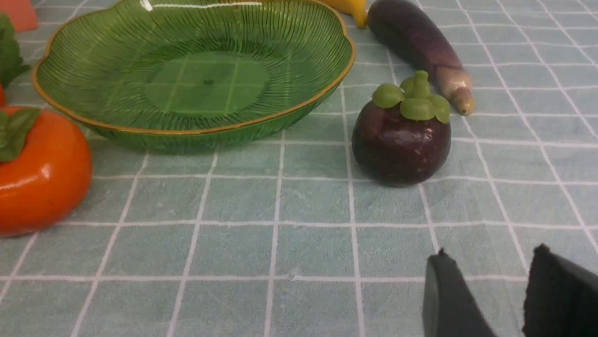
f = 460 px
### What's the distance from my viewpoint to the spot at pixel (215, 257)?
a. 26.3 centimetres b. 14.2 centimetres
a. 26.3 centimetres

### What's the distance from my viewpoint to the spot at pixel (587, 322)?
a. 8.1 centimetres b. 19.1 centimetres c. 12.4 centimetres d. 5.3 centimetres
a. 8.1 centimetres

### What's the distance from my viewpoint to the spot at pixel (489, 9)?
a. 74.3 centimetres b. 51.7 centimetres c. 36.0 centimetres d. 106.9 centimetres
b. 51.7 centimetres

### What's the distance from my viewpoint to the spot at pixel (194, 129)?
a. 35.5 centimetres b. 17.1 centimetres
a. 35.5 centimetres

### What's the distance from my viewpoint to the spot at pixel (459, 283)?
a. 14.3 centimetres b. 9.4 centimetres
b. 9.4 centimetres

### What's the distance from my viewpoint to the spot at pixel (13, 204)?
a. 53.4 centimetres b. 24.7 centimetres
b. 24.7 centimetres

